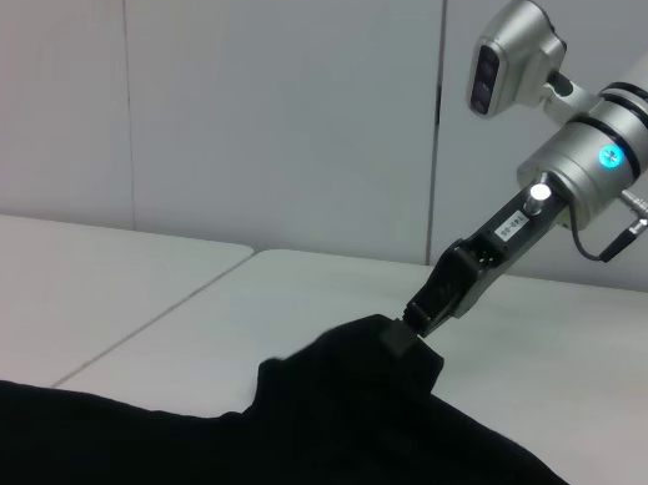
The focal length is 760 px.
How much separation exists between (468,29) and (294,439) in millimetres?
523

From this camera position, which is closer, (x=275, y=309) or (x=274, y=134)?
(x=275, y=309)

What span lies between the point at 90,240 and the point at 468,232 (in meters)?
0.457

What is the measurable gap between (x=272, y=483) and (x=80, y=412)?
0.157 metres

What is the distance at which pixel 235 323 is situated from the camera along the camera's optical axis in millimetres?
688

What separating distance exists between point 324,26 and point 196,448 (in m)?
0.546

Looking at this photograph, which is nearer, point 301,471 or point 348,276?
point 301,471

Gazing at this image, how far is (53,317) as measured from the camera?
688 mm

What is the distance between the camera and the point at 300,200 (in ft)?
3.038

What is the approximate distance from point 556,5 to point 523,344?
365mm

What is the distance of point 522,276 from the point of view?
87.6 cm

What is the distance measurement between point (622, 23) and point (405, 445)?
529mm

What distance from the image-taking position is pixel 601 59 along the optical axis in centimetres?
79.9

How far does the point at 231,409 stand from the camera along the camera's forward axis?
532 millimetres

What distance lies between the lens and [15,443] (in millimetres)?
475

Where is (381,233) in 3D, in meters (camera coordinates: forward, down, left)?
(0.910, -0.010, -0.069)

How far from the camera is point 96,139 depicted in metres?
0.976

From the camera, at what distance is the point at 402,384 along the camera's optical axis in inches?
19.90

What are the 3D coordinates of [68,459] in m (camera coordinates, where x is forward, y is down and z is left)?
(0.461, 0.131, 0.154)

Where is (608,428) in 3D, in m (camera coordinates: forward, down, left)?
(0.533, 0.127, -0.194)

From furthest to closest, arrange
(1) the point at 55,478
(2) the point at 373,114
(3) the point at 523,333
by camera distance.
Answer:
(2) the point at 373,114 > (3) the point at 523,333 > (1) the point at 55,478

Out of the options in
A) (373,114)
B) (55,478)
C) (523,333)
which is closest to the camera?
(55,478)
